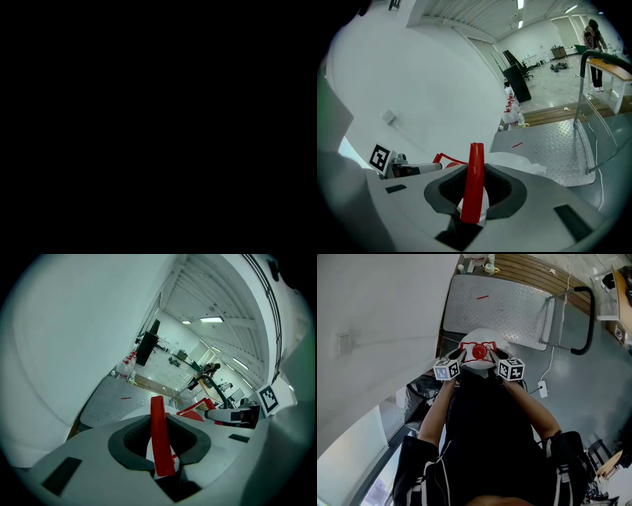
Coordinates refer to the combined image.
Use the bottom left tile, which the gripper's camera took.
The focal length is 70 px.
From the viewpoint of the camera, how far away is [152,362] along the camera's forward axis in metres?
3.094

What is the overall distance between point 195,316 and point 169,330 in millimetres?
2474

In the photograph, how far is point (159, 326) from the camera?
15.629 feet

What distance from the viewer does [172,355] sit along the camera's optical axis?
19.538ft

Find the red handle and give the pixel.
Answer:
(157, 411)

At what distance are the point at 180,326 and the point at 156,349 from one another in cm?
270.3

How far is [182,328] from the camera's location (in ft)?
15.832

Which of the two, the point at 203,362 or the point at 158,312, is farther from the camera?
the point at 203,362

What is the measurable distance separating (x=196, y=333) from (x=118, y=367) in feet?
21.375

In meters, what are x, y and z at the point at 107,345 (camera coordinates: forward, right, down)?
(0.642, -0.500, -0.356)

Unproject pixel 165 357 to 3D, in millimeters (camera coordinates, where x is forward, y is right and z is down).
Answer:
(4601, 599, -1424)

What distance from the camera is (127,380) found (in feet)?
4.013

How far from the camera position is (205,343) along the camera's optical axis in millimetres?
5280

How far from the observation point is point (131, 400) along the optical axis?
2.713ft

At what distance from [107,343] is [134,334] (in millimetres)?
1106

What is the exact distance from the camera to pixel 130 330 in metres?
1.106

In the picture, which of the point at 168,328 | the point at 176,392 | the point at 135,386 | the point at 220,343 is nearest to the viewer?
the point at 135,386

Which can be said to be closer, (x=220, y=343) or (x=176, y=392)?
(x=176, y=392)
